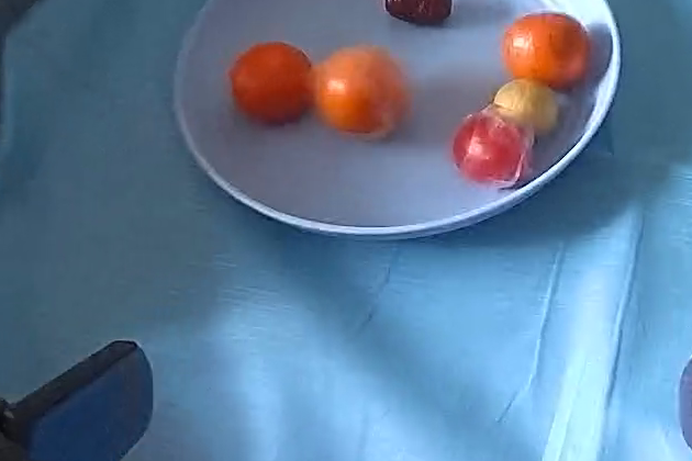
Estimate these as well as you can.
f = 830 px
Q: If this image were rotated a full 360 degrees, on which side of the orange fruit at (269,77) would the red fruit at (489,146) be, right or left?
(A) right
(B) left
A: A
Q: Would sliding the red fruit at (489,146) rightward in the image start closing the horizontal gap to the orange fruit at (269,77)?
(A) yes
(B) no
A: B
